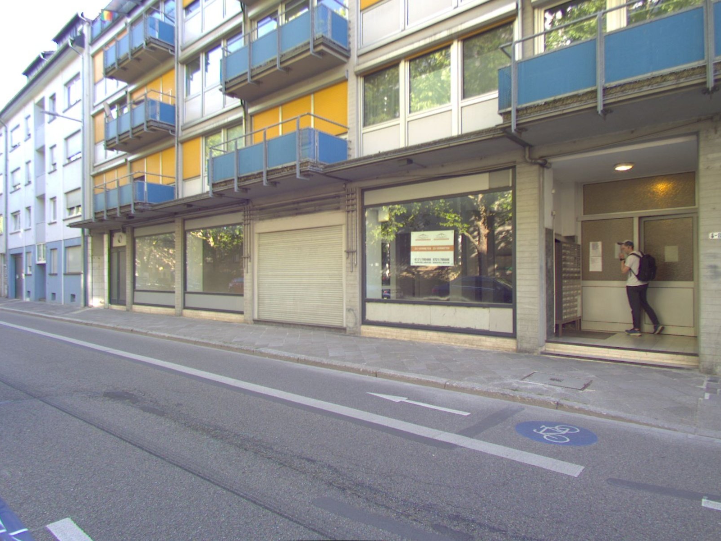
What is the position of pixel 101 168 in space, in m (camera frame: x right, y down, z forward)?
(-11.90, -4.56, 20.07)

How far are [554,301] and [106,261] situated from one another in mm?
18417

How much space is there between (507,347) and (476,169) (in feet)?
10.8

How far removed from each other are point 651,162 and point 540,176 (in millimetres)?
2174

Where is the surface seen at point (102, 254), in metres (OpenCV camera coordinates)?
(-12.27, -0.71, 20.79)

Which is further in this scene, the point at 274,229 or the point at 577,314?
the point at 274,229

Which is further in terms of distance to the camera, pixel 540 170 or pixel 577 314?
pixel 577 314

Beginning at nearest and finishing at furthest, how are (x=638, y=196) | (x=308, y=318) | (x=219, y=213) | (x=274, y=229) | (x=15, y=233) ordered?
(x=638, y=196) < (x=308, y=318) < (x=274, y=229) < (x=219, y=213) < (x=15, y=233)

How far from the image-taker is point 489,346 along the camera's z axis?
28.0ft

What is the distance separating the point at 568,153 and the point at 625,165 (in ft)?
3.91

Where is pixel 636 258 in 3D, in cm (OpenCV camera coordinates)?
(513, -21, 863)

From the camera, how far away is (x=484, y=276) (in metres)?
19.9

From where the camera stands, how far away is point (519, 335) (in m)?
8.17

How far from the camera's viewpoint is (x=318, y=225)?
11340mm

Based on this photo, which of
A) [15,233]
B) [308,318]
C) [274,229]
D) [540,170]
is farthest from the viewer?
[15,233]

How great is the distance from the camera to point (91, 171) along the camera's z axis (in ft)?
67.4

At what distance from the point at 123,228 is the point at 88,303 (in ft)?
16.1

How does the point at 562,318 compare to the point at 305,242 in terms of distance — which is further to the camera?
the point at 305,242

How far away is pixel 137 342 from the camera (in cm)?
1074

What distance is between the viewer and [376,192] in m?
10.2

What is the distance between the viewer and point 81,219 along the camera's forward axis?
69.1ft

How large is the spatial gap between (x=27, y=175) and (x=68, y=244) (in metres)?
9.15

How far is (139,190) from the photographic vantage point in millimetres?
14540
